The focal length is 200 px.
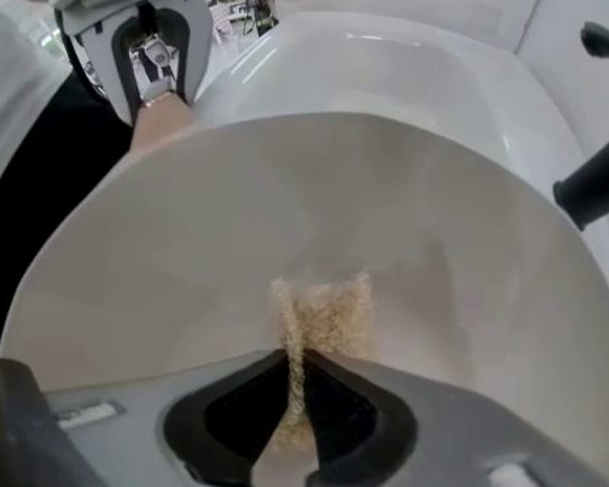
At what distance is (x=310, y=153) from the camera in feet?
0.377

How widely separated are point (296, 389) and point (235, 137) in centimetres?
15.2

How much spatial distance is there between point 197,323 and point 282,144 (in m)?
0.133

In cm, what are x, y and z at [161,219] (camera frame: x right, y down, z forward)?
(-9.2, -1.6, 11.0)

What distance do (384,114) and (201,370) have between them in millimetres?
354

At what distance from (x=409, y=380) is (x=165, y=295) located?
0.487ft

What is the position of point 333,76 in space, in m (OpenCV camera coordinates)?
(0.047, -0.264, 0.259)

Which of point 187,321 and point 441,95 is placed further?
point 441,95

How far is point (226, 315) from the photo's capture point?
13.1cm

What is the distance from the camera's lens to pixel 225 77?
0.188 meters

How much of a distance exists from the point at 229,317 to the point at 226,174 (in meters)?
0.099

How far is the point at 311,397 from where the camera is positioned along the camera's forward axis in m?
0.088

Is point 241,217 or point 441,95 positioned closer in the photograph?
point 241,217

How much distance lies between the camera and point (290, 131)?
10.9 cm

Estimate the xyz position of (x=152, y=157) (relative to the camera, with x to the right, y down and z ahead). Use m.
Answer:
(-0.095, -0.055, 0.100)

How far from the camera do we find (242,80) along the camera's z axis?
0.190 m

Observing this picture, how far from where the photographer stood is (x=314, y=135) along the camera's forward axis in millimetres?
110

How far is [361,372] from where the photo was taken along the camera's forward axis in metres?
0.074

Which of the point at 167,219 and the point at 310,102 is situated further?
the point at 310,102

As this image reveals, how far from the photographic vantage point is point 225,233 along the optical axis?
5.02 inches

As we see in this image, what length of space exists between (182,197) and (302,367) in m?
0.125
